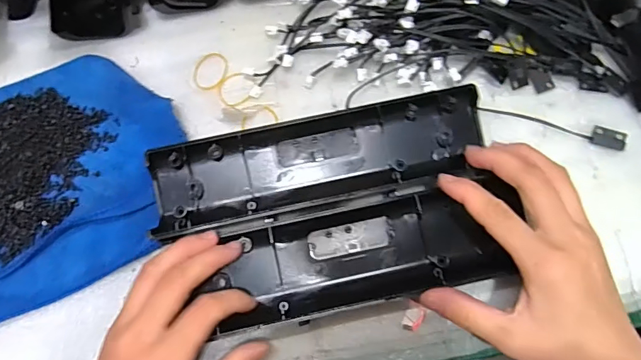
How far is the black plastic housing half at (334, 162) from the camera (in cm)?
33.0
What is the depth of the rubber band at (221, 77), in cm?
36.7
